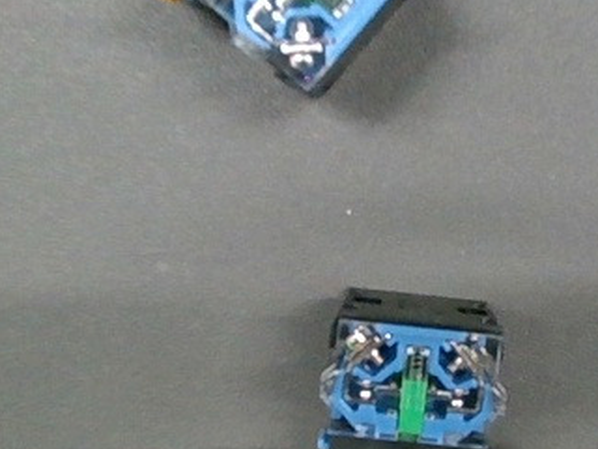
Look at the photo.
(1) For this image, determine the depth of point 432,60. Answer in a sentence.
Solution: Looking through the camera, point 432,60 is about 157 millimetres away.
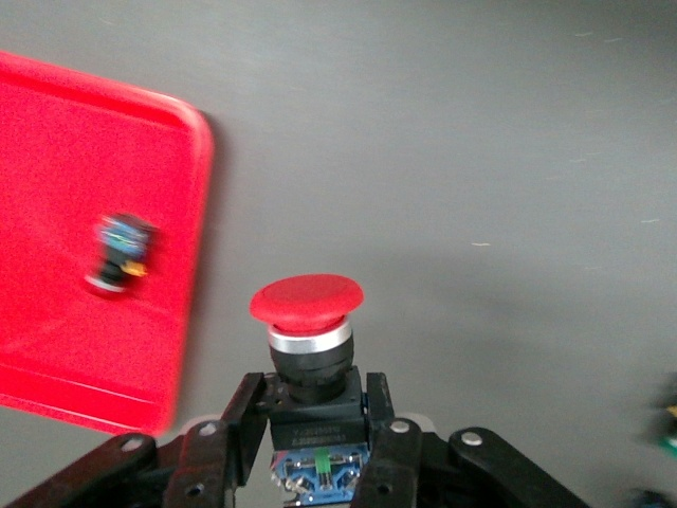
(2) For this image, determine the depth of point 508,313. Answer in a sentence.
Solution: Looking through the camera, point 508,313 is about 377 millimetres away.
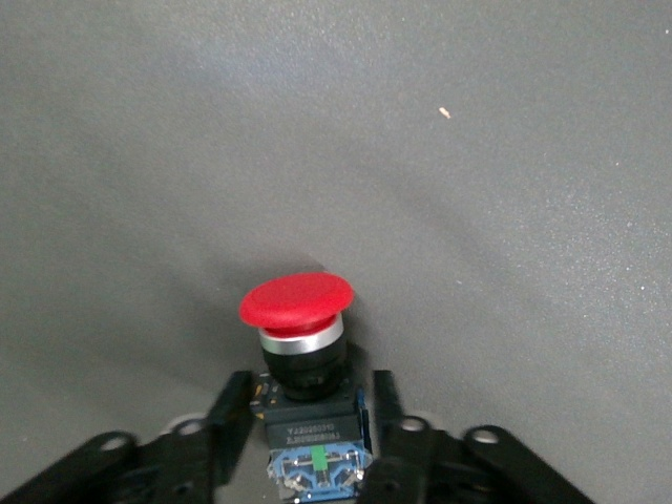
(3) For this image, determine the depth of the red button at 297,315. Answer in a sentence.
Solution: Looking through the camera, the red button at 297,315 is about 127 millimetres away.
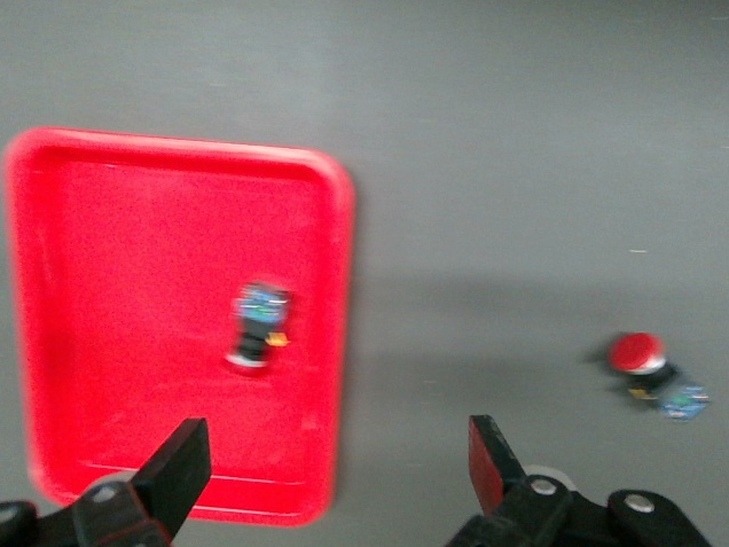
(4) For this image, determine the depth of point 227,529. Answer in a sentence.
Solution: Looking through the camera, point 227,529 is about 435 millimetres away.
